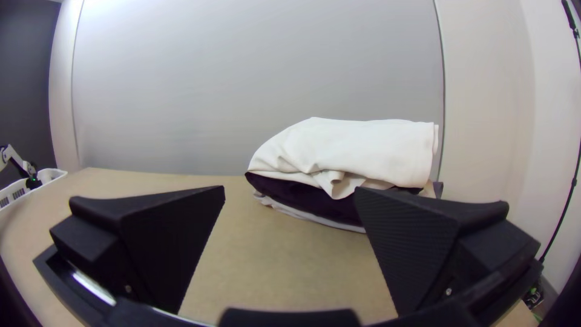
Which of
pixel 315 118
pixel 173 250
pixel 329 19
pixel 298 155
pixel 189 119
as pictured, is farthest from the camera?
pixel 189 119

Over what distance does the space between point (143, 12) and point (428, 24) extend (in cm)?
115.3

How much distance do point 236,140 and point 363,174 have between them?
511mm

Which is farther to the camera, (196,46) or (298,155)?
(196,46)

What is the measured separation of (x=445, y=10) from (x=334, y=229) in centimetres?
89.3

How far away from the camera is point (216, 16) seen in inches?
23.63

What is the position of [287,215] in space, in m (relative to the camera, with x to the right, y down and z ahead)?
(-0.007, 0.142, 0.365)

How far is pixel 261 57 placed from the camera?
2.065 ft

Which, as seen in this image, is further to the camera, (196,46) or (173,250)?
(196,46)

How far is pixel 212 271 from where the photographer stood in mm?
221

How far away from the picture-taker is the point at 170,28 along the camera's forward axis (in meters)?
0.610

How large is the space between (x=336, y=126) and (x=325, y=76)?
0.302 meters

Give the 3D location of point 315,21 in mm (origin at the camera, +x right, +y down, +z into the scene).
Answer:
(78, -382, 597)

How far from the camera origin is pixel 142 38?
617 mm

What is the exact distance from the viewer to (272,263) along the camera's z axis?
0.243 m

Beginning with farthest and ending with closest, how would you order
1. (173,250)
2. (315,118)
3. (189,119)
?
(189,119) → (315,118) → (173,250)

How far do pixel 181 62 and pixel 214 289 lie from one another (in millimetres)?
705

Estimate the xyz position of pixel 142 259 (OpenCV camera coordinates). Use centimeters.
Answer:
(-4.6, 3.7, 4.3)

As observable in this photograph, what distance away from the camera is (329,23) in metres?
0.596

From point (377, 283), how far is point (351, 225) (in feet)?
0.376

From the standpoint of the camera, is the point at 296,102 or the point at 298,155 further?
the point at 296,102

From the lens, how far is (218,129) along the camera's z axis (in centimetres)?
67.9

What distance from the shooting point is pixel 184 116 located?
0.675 metres
